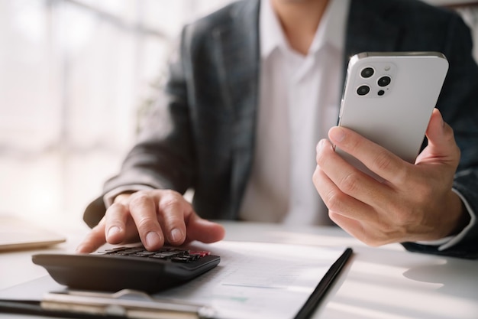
* **the white smartphone at pixel x=392, y=99 distance to camera (metres):** 0.566
* **point x=466, y=159 depth (from camera) (metres):** 0.781
* **3D dist the white smartphone at pixel x=392, y=99 to point x=345, y=181 (metres):** 0.073
* **point x=373, y=216 / point x=466, y=159 distance (metres):** 0.242
* **estimated depth of point x=373, y=216 (metres):** 0.586
* **camera-to-point x=345, y=181 distance (metres):** 0.563
